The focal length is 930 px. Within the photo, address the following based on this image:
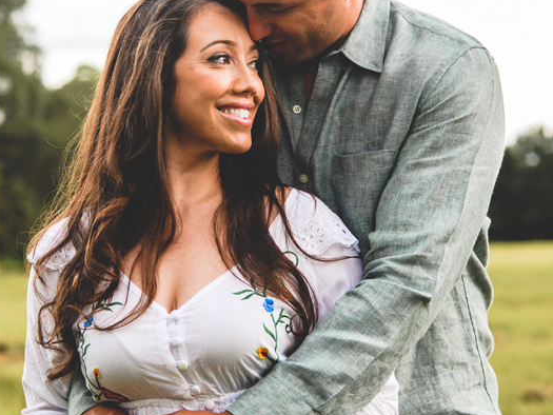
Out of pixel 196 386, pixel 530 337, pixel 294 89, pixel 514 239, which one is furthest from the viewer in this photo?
pixel 514 239

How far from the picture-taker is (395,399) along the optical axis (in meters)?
2.03

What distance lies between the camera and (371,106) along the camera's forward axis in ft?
7.21

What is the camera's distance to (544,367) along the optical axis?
9486 millimetres

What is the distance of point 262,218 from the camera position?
2.12m

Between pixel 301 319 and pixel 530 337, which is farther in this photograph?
pixel 530 337

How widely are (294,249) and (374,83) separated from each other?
45 cm

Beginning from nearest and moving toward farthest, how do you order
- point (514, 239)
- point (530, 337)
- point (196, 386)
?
point (196, 386)
point (530, 337)
point (514, 239)

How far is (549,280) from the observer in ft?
69.7

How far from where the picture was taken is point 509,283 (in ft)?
68.1

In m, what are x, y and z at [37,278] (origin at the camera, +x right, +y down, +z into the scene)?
(-0.56, 0.17, 2.18)

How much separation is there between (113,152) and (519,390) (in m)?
6.92

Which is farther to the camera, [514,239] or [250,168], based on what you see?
[514,239]

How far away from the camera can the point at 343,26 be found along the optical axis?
7.34 feet

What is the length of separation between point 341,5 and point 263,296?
73 centimetres

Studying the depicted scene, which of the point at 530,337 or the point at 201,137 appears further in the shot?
the point at 530,337

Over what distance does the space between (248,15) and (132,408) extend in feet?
3.13

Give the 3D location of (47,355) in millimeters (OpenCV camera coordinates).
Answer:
(-543, 352, 2213)

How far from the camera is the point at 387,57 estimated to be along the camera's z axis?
2228 mm

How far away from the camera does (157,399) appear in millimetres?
2031

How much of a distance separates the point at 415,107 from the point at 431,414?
0.71 m

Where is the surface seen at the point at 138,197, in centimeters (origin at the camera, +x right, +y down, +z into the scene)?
(-32, -2, 219)

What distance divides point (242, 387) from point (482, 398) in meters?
0.63
